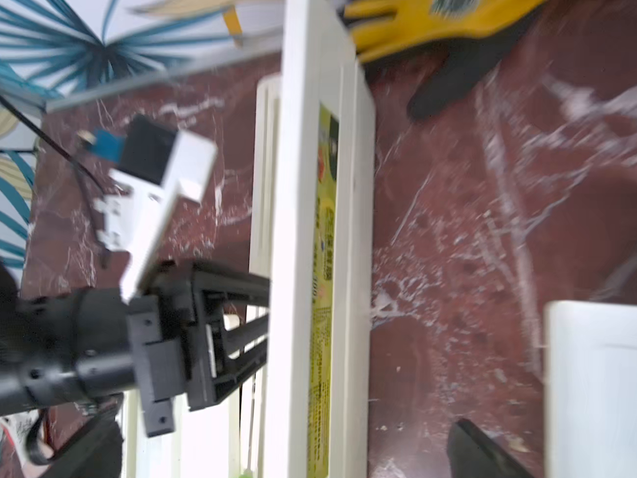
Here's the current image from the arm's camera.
the yellow-and-black glove at (446, 3) z-depth	11.9 inches
dist the yellow-and-black glove at (446, 3) to the surface at (158, 189)	11.3 inches
the surface at (142, 273) distance from the surface at (37, 333)	2.2 inches
camera proximity the surface at (142, 273) vs the surface at (507, 178)	the surface at (142, 273)
